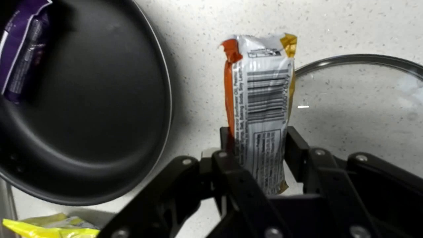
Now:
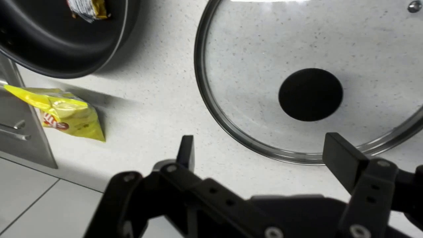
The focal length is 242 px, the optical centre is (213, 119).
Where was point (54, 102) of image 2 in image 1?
[67, 236]
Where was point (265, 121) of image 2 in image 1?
hidden
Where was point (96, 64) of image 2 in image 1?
[122, 187]
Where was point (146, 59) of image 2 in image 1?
hidden
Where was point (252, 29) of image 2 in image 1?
hidden
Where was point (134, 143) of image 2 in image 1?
out of view
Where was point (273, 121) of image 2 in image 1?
hidden
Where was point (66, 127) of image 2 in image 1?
out of view
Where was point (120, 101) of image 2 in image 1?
hidden
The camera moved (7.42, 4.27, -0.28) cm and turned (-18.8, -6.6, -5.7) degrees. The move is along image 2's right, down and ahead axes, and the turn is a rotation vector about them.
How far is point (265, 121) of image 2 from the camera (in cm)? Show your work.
Match in image 1: hidden, so can't triangulate
Estimated depth ≈ 34.4 cm
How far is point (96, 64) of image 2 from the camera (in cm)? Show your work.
Match in image 1: (122, 187)
Lens distortion: small
With the camera's turn undone = (122, 187) rotated by (18.8, 6.6, 5.7) degrees = (153, 98)
Shift in x = 153 − 96 = 57 px
Pixels from centre = 153 − 213 = -60 px
Depth = (focal length × move right − pixels from centre × move ahead) ÷ shift = (242 × 7.42 − (-60) × (-0.28)) ÷ 57 = (1795.64 − 16.8) ÷ 57 = 1778.84 ÷ 57 = 31.2 cm
